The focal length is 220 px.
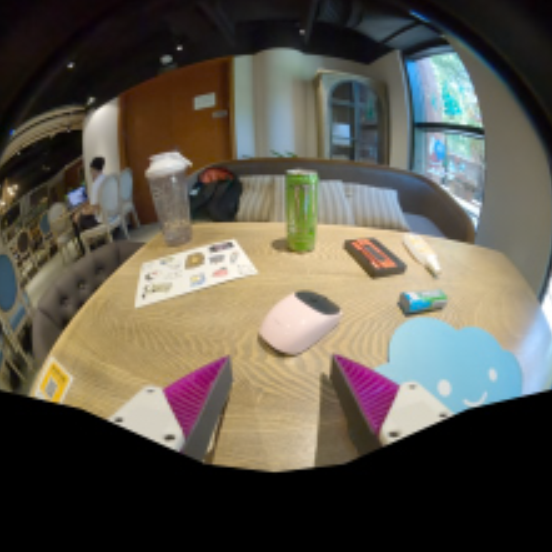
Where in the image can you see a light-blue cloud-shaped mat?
[455, 365]

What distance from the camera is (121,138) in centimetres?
212.5

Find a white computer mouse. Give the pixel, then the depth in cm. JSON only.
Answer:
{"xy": [298, 320], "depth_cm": 23.0}

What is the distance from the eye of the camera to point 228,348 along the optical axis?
0.774 ft

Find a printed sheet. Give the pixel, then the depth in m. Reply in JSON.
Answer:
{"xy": [193, 268], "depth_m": 0.382}

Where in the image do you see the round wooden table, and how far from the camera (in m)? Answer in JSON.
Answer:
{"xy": [246, 370], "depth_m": 0.211}

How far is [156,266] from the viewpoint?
1.303 feet

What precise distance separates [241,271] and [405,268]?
0.293 metres

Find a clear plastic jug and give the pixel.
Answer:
[168,196]

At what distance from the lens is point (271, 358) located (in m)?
0.224

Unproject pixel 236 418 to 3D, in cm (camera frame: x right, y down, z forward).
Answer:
(-3.6, 13.0, 16.6)

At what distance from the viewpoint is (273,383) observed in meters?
0.198

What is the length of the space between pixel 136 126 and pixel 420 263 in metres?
3.729

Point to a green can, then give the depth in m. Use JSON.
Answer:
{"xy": [300, 208], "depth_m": 0.366}

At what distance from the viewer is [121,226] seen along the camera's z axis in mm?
2288

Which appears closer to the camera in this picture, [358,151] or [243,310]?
[243,310]

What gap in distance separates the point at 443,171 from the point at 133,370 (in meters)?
2.303

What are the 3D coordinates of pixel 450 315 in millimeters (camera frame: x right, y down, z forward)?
(268, 62, 248)

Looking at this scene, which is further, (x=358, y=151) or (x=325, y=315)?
(x=358, y=151)

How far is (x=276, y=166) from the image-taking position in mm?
1320

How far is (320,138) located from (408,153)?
999 millimetres

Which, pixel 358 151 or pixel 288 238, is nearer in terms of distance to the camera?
pixel 288 238

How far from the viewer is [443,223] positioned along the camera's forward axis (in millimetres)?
990
